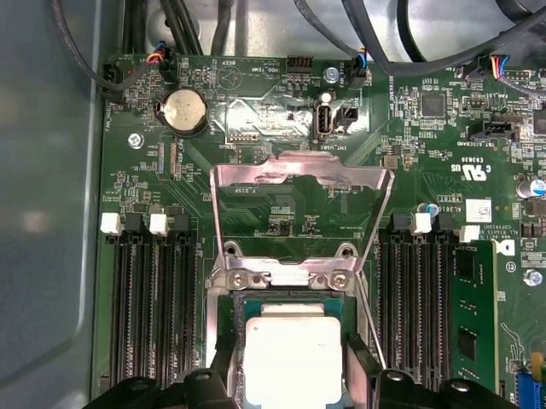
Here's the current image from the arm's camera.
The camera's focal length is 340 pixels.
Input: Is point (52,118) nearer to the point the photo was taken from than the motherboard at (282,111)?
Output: Yes
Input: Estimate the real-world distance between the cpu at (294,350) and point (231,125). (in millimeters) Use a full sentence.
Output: The actual distance between the cpu at (294,350) and point (231,125) is close to 108 millimeters.
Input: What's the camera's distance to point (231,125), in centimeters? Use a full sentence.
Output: The distance from the camera to point (231,125) is 16.5 centimeters.
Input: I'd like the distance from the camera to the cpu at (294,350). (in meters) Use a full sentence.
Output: Measured from the camera, the cpu at (294,350) is 0.147 meters away.
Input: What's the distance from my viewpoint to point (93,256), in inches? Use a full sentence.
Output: The depth of point (93,256) is 6.1 inches.
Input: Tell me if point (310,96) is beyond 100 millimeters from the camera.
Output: Yes
